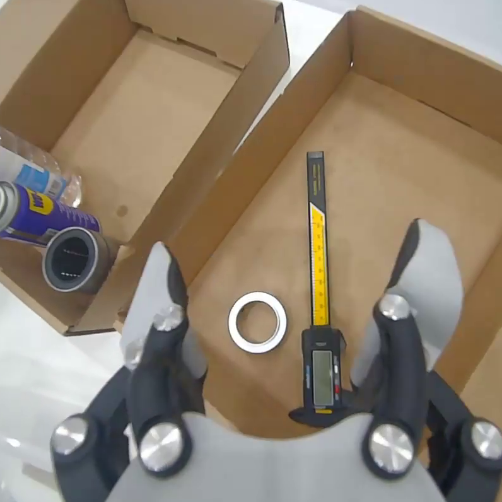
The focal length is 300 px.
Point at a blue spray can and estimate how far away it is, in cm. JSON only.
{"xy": [12, 211], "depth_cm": 21.6}
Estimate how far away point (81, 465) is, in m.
0.066
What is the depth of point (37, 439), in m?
0.272
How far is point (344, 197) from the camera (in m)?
0.277
